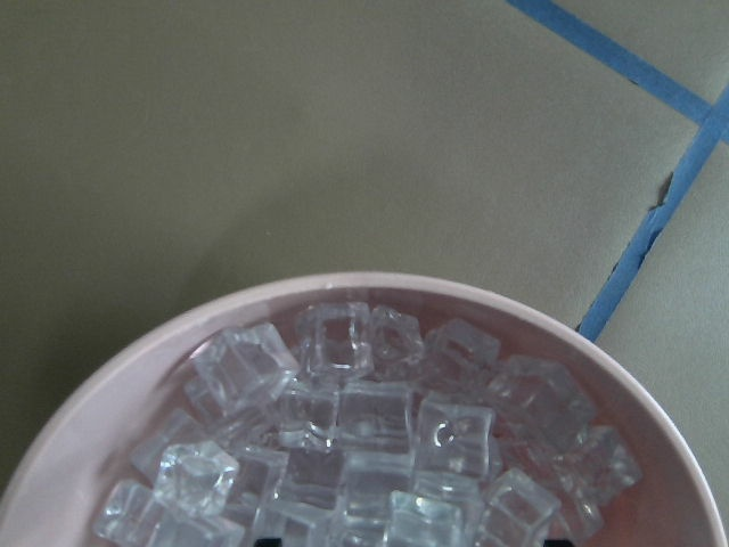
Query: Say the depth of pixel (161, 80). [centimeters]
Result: 22.0 cm
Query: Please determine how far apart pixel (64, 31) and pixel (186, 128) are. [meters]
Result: 0.063 m
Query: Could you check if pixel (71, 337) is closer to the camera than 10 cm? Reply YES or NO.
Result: NO
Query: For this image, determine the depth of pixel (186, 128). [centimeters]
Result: 22.2 cm
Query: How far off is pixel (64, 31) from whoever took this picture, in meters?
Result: 0.217 m
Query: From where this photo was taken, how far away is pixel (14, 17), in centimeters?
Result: 21.6 cm
